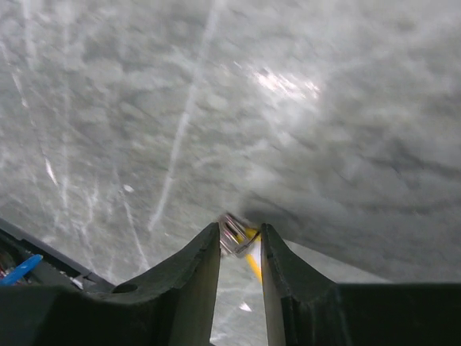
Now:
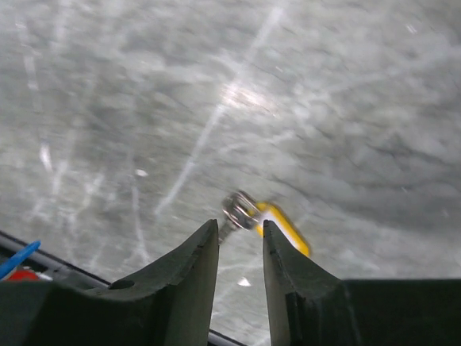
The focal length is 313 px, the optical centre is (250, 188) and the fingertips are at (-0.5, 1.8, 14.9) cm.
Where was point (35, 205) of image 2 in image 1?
[54, 217]
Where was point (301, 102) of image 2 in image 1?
[270, 104]
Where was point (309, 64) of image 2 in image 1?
[271, 54]
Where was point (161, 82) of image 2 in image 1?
[124, 92]
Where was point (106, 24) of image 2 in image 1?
[65, 33]
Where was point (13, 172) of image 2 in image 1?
[31, 186]
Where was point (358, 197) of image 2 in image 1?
[356, 222]
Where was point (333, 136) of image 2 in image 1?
[314, 144]
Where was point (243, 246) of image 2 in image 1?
[238, 270]
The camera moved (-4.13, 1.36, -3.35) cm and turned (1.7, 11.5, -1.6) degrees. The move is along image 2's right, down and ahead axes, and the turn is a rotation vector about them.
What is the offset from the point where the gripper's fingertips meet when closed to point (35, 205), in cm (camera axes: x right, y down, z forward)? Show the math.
Same point in image 1: (54, 217)
Lens distortion: small
Corrected for the turn = (54, 217) rotated by (-1.7, -11.5, 1.6) degrees = (-50, 225)
Disparity in x = -50 - 35 = -85 px
Pixels from centre = -50 - 250 = -300 px
Depth = (focal length · move right - pixels from centre · move ahead) / disparity = (313 · (-4.13) - (-300) · (-3.35)) / (-85) = (-1292.69 - 1005) / (-85) = -2297.69 / (-85) = 27.0 cm
Right of the camera ≈ -18.8 cm
Down from the camera ≈ 1.5 cm
From the fingertips = (right, down, depth) - fingertips = (-18.8, 1.5, 27.0) - (-0.5, 1.8, 14.9) = (-18.3, -0.3, 12.1) cm
Would the fingertips close on that exact spot? no
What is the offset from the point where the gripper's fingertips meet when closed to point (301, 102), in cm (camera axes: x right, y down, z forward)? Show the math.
Same point in image 1: (270, 104)
Lens distortion: small
Corrected for the turn = (270, 104) rotated by (-1.7, -11.5, 1.6) degrees = (209, 113)
Disparity in x = 209 - 301 = -92 px
Pixels from centre = 209 - 250 = -41 px
Depth = (focal length · move right - pixels from centre · move ahead) / disparity = (313 · (-4.13) - (-41) · (-3.35)) / (-92) = (-1292.69 - 137.35) / (-92) = -1430.04 / (-92) = 15.5 cm
Right of the camera = (x - centre x) · depth / focal length = (301 - 250) · 15.5 / 313 = 2.5 cm
Down from the camera = (y - centre y) · depth / focal length = (102 - 188) · 15.5 / 313 = -4.3 cm
From the fingertips = (right, down, depth) - fingertips = (2.5, -4.3, 15.5) - (-0.5, 1.8, 14.9) = (3.0, -6.1, 0.6) cm
Would the fingertips close on that exact spot? no
